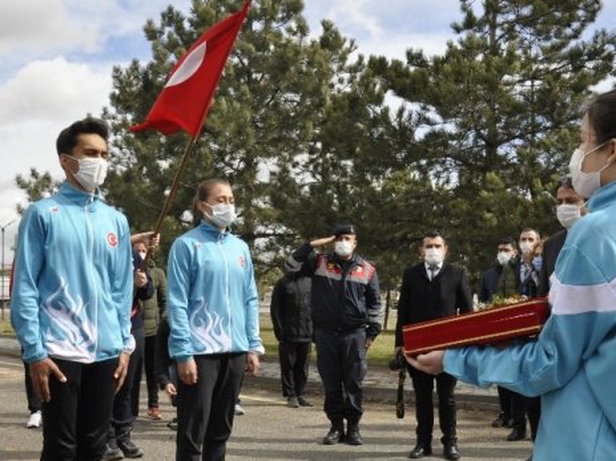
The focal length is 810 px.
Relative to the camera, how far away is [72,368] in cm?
408

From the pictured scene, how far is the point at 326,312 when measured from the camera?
820cm

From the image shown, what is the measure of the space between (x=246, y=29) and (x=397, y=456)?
1710 centimetres

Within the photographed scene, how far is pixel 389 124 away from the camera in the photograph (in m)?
17.3

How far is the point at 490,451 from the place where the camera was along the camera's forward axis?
717cm

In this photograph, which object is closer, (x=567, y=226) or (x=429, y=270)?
(x=567, y=226)

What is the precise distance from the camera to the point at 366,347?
325 inches

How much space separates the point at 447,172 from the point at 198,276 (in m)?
13.1

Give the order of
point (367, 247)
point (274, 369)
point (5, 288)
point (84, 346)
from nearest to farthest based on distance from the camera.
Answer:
point (84, 346), point (274, 369), point (367, 247), point (5, 288)

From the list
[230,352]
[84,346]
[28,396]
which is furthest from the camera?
[28,396]

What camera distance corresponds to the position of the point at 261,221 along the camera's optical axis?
68.0 feet

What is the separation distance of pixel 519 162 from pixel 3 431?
11023 mm

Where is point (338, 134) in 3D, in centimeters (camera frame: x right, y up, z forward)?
(67, 207, 1761)

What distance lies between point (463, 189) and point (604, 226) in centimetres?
1498

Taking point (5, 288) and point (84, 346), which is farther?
point (5, 288)

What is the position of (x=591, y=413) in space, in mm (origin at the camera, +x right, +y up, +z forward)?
(746, -484, 2069)

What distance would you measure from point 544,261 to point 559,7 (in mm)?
13249

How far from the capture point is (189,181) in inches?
822

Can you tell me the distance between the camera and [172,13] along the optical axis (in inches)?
906

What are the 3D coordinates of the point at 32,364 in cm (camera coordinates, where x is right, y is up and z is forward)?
(-129, -64, 393)

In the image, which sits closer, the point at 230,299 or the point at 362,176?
the point at 230,299

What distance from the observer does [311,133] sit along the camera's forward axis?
21.1 m

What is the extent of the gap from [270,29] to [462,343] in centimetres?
2101
